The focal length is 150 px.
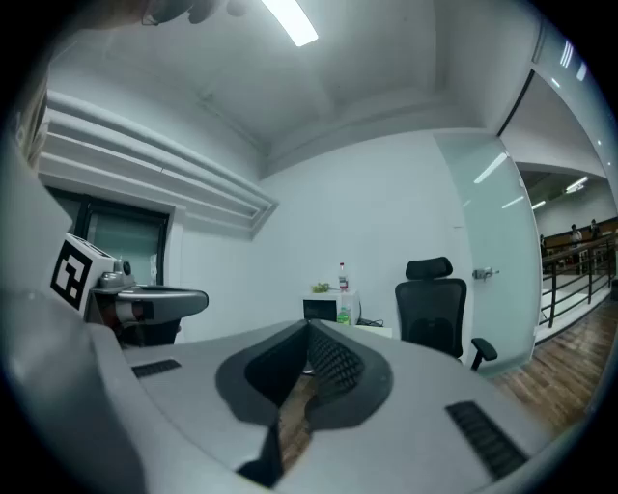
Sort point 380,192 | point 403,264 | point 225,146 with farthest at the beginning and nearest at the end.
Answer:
point 225,146 → point 380,192 → point 403,264

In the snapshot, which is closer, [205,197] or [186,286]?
[186,286]

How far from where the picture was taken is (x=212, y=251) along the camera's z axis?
55.88 inches

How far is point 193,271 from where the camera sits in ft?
3.939

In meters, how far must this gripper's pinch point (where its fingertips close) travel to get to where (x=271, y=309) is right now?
1.704

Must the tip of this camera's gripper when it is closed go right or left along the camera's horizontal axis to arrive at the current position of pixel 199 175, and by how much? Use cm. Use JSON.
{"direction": "left", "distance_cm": 100.4}

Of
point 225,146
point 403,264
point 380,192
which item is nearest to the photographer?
point 403,264

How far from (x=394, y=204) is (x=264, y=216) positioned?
1.519m

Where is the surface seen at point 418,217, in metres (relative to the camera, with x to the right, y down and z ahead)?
(0.938, -0.242, 1.083)

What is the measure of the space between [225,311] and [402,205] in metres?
2.089

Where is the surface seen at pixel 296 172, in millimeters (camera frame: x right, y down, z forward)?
(-168, -926, 1722)

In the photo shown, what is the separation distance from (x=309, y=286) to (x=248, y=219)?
124.0 cm

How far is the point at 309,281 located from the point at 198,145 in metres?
2.011

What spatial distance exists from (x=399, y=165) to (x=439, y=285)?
113.7 centimetres

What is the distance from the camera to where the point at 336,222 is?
55.18 inches

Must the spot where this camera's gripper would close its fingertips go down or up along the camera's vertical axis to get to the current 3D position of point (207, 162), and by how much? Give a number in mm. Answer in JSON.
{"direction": "up", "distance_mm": 729}

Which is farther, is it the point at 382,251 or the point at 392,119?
the point at 392,119

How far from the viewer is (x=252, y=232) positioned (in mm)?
1903

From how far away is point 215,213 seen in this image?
1496 mm

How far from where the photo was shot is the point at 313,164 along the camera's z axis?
1.631 meters

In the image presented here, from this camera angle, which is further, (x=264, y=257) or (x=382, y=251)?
(x=264, y=257)

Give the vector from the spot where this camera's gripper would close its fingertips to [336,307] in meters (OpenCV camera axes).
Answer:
(0.190, 0.379, 0.857)

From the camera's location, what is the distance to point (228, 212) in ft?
5.398

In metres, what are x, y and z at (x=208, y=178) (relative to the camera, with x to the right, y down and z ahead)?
(-0.970, -0.643, 1.148)

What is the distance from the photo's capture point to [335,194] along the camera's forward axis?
1448 mm

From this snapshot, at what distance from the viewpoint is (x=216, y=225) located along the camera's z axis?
4.911 feet

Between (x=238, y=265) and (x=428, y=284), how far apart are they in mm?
1922
